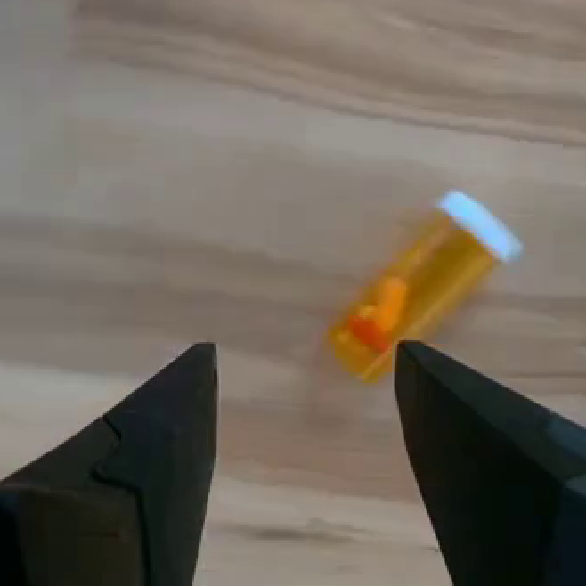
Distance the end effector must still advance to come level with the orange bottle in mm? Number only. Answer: 83
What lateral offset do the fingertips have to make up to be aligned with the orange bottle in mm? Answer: right by 43
